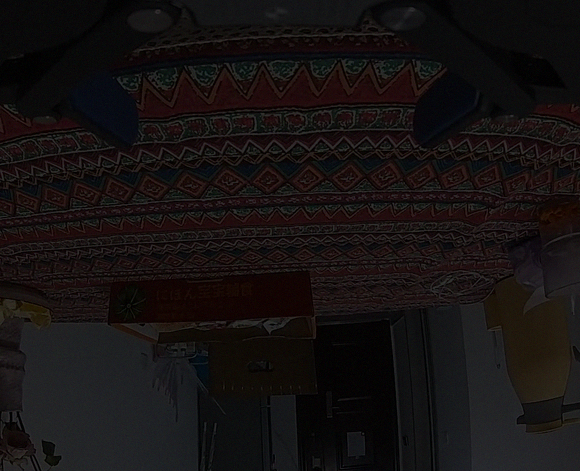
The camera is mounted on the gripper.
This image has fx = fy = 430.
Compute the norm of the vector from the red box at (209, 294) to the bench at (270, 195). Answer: 11.0 inches.
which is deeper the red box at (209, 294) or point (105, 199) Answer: The red box at (209, 294).
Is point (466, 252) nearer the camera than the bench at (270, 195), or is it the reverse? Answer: The bench at (270, 195).
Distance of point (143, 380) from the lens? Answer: 82.0 inches.
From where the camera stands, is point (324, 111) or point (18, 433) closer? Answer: Point (324, 111).
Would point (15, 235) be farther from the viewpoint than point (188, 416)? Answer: Nope.
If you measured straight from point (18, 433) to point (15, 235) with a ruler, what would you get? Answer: 19.1 inches.
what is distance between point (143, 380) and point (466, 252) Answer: 76.5 inches.
